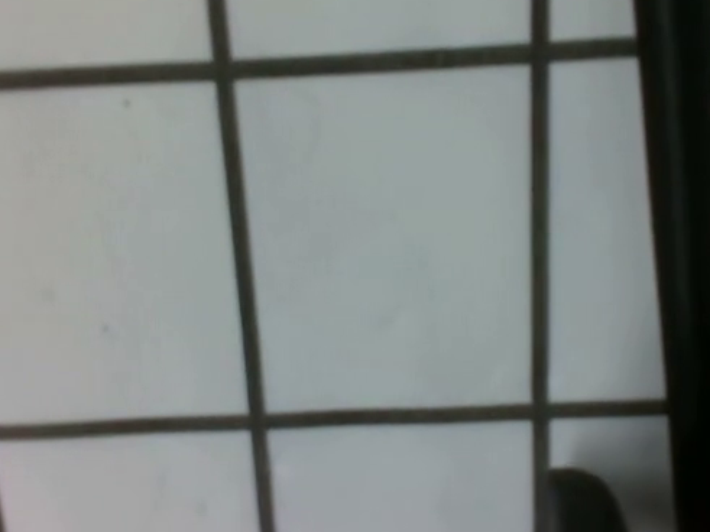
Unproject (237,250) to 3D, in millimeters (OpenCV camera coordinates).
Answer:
(-20, -3, 149)

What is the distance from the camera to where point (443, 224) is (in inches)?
5.75

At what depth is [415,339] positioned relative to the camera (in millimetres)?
152

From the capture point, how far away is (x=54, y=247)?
15.0 cm

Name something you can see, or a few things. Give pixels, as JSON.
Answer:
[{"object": "black shaft", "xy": [684, 278]}]

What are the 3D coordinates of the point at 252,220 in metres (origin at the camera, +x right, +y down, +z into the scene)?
(-0.017, -0.008, 0.147)

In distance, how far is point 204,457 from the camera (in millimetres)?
160

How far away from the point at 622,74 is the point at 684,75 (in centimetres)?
1.1

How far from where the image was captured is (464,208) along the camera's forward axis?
5.72 inches

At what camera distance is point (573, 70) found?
0.138m

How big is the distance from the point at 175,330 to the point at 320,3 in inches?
2.36

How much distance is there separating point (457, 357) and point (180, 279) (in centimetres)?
5.0

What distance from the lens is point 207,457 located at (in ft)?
0.524

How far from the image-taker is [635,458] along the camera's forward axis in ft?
0.508

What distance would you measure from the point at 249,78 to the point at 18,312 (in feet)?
0.188
